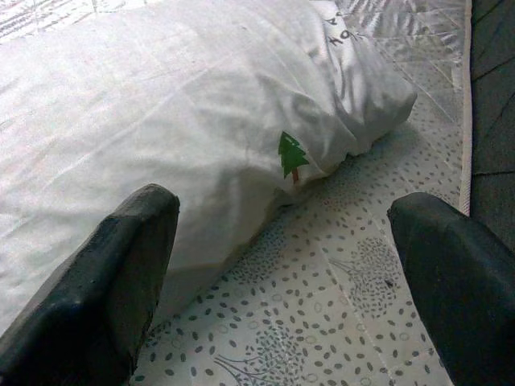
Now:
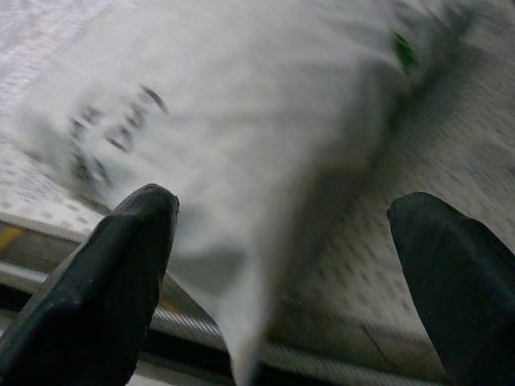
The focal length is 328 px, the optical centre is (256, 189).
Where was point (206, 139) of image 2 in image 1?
[10, 233]
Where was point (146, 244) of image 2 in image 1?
on the gripper
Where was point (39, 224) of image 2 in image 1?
out of view
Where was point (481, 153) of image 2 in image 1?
[369, 254]
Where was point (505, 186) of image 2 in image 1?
[376, 295]
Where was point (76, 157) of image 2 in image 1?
out of view
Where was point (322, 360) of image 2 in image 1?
out of view
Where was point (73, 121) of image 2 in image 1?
out of view
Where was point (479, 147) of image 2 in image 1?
[370, 246]
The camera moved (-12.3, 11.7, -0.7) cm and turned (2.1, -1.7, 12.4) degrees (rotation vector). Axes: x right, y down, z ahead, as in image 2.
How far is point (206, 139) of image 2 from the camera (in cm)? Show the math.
Match in image 1: (10, 233)
Lens distortion: small
Without the rotation = (10, 233) rotated by (-2.1, 1.7, -12.4) degrees = (39, 294)
Disparity in x = 39 - 206 = -167 px
Pixels from centre = 39 - 256 = -217 px
Depth = (focal length · move right - pixels from centre · move ahead) / disparity = (328 · (-12.3) - (-217) · (-0.7)) / (-167) = (-4034.4 - 151.9) / (-167) = -4186.3 / (-167) = 25.1 cm
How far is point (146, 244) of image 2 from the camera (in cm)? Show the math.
Match in image 1: it moves with the camera, so can't triangulate
Depth by eye ≈ 7.6 cm
